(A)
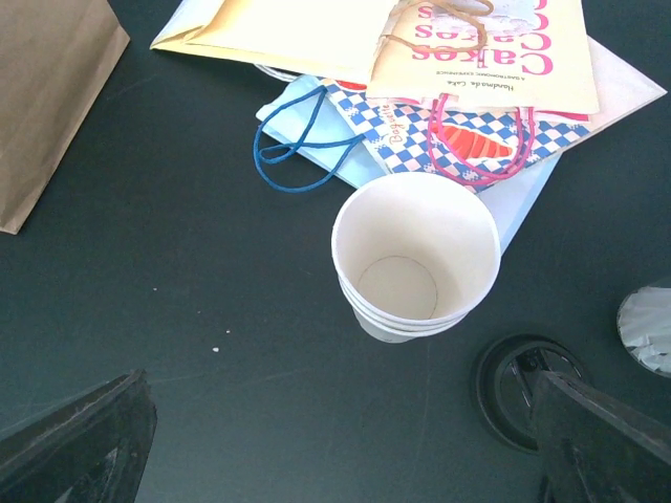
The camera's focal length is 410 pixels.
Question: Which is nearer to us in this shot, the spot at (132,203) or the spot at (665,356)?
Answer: The spot at (665,356).

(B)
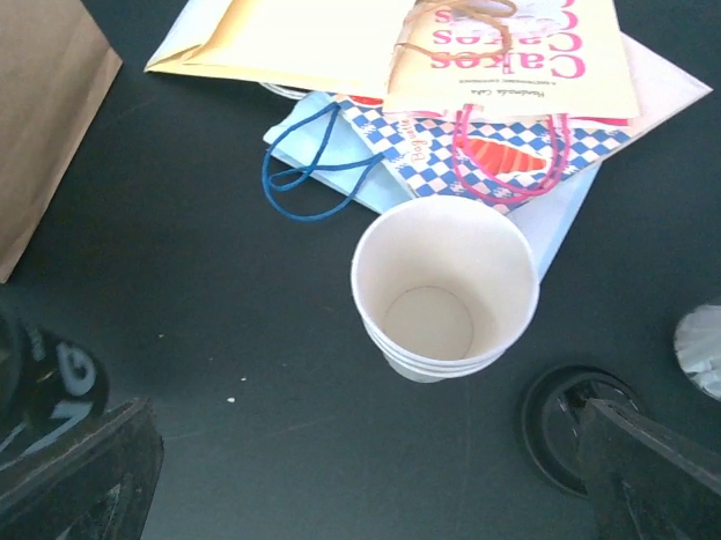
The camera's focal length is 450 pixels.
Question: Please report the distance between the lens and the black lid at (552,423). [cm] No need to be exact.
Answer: 30 cm.

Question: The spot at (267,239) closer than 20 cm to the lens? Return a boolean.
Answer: False

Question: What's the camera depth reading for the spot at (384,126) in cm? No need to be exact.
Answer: 39 cm.

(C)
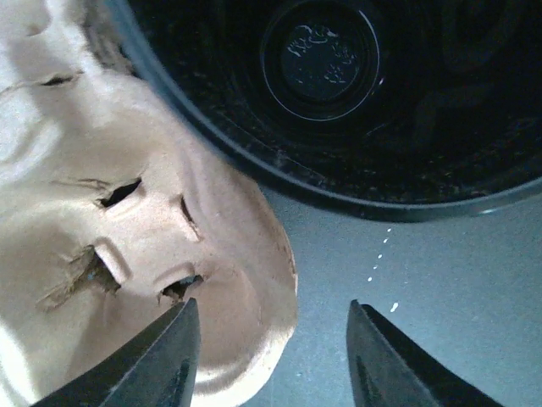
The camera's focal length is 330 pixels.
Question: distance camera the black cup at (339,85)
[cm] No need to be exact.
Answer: 14 cm.

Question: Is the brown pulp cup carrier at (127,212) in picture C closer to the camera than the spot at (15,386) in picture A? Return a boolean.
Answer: True

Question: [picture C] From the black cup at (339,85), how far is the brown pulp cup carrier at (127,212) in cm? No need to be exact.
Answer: 10 cm.

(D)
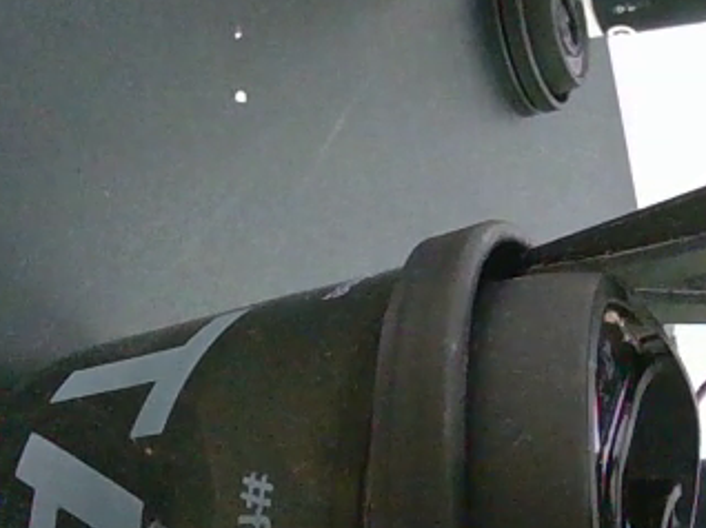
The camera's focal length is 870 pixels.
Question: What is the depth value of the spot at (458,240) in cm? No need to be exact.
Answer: 11 cm.

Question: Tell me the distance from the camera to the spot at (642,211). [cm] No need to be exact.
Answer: 12 cm.

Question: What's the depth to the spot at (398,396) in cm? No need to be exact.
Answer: 9 cm.

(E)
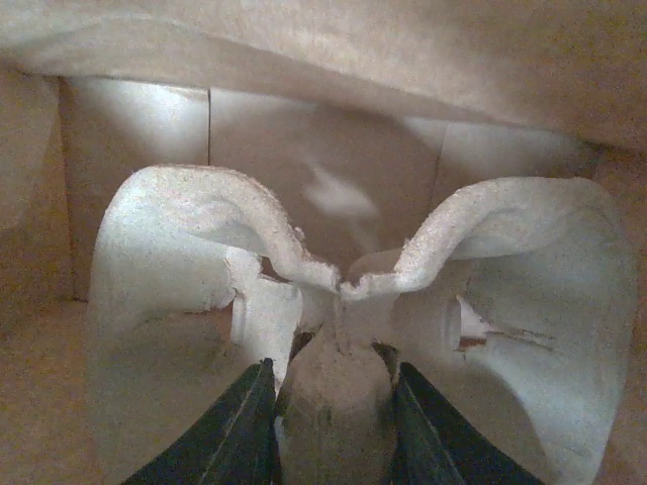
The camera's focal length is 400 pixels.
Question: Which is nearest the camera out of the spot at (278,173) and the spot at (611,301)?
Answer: The spot at (611,301).

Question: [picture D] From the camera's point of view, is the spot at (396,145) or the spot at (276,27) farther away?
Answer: The spot at (396,145).

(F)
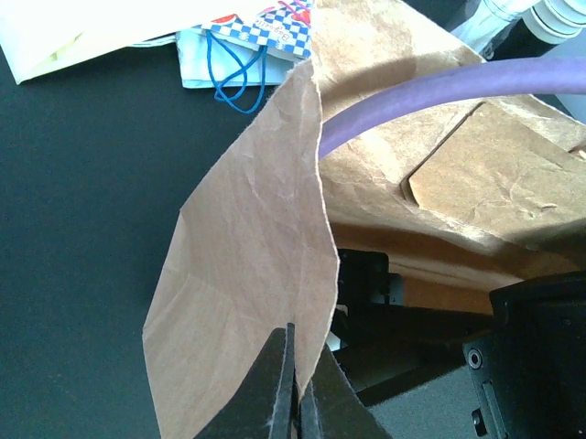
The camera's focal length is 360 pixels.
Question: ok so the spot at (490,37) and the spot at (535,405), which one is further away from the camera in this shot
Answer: The spot at (490,37).

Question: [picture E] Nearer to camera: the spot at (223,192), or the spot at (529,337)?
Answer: The spot at (223,192).

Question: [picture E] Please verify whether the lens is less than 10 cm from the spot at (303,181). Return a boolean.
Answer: False

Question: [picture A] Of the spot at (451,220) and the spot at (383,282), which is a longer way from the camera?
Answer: The spot at (383,282).

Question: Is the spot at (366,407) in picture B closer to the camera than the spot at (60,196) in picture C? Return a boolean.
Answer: False

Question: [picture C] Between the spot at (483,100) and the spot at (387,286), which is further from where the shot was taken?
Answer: The spot at (387,286).

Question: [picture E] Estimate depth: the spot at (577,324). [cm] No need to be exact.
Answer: 13 cm.

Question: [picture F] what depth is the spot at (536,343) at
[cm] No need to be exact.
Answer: 14 cm.

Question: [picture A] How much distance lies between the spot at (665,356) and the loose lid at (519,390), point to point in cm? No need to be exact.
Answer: 12 cm.

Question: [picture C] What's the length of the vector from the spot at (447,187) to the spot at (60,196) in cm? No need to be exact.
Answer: 12 cm.

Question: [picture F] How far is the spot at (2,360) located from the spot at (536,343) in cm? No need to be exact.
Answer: 42 cm.

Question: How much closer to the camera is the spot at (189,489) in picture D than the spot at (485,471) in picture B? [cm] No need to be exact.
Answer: 20 cm.

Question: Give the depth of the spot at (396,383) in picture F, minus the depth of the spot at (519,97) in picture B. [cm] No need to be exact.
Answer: -25 cm.

